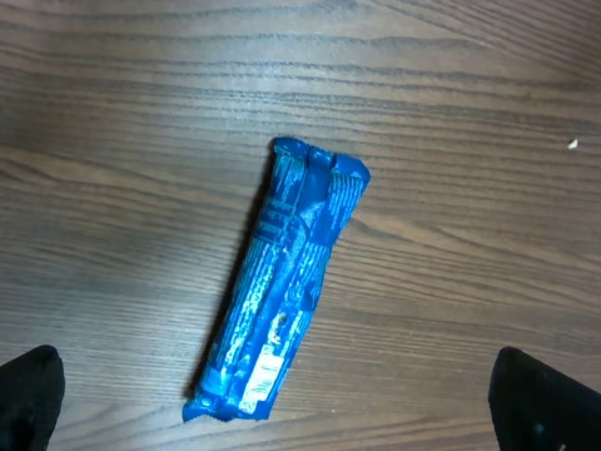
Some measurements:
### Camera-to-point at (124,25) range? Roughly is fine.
approximately 20 centimetres

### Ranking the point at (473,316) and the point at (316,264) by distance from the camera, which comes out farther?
the point at (473,316)

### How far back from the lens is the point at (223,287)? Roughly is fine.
approximately 26 centimetres

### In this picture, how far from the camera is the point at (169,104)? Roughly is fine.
approximately 22 centimetres

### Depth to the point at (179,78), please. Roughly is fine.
approximately 22 centimetres

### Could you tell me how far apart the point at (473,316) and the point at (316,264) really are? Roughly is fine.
approximately 16 centimetres

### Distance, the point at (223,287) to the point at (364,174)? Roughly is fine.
approximately 12 centimetres

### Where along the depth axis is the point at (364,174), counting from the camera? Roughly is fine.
approximately 25 centimetres

